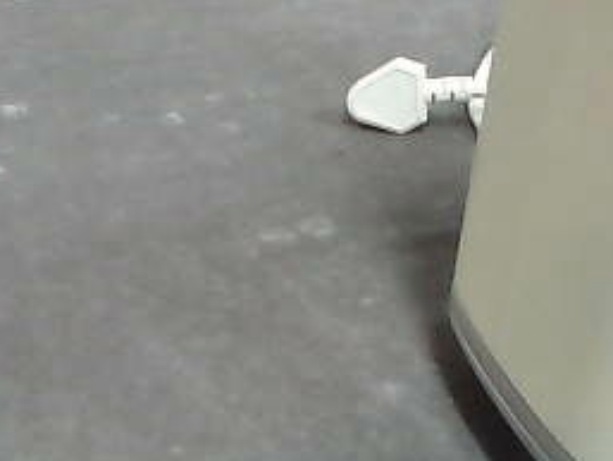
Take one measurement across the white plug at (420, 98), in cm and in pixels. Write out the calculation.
Real span ~ 2.8 cm
Edges: (418, 63), (422, 123)
Span in the image = sqrt((422 - 418)**2 + (123 - 63)**2) = 60 px
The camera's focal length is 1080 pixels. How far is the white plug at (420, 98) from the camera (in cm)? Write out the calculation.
Distance = focal length * real span / span in the image = 1080 * 2.8 / 60 = 50.4 cm
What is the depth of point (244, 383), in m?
0.351
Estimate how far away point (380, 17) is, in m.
0.644
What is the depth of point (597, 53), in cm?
23.9
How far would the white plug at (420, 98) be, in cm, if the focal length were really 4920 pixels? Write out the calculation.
Distance = focal length * real span / span in the image = 4920 * 2.8 / 60 = 229.6 cm
